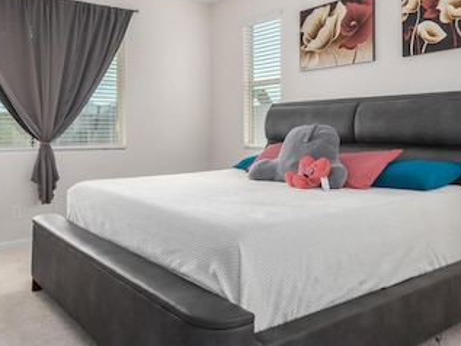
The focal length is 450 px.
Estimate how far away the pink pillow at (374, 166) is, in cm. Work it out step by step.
Edge pixels: (339, 155), (402, 151)
Physical span ~ 38.7 cm
Span in the image = sqrt((402 - 339)**2 + (155 - 151)**2) = 63 px
Depth = focal length * physical span / span in the image = 450 * 38.7 / 63 = 276.4 cm
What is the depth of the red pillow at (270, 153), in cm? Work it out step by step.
Edge pixels: (255, 161), (282, 143)
Physical span ~ 25.1 cm
Span in the image = sqrt((282 - 255)**2 + (161 - 143)**2) = 32 px
Depth = focal length * physical span / span in the image = 450 * 25.1 / 32 = 353.0 cm
